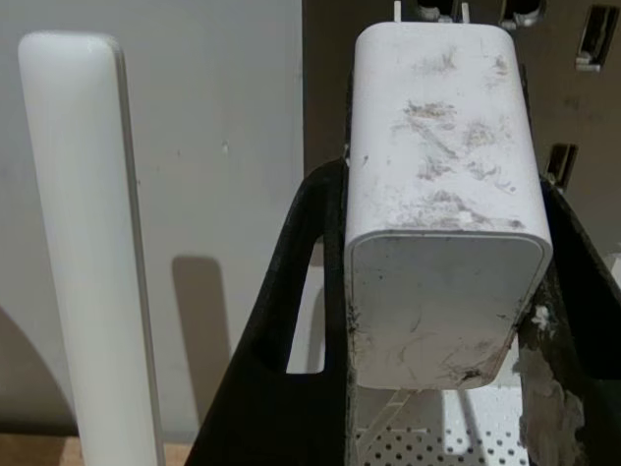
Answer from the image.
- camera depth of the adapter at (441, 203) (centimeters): 9
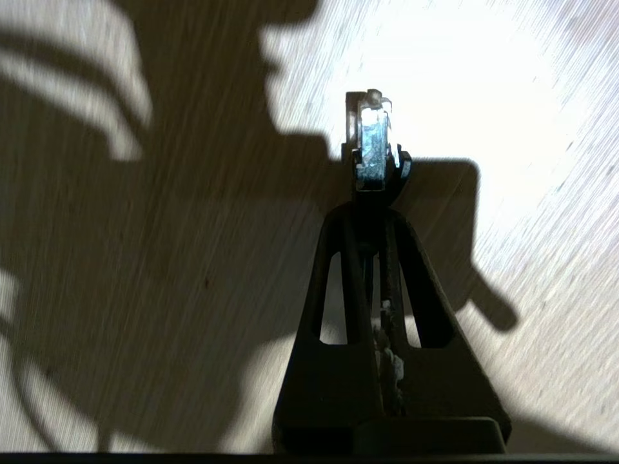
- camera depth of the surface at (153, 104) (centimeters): 11
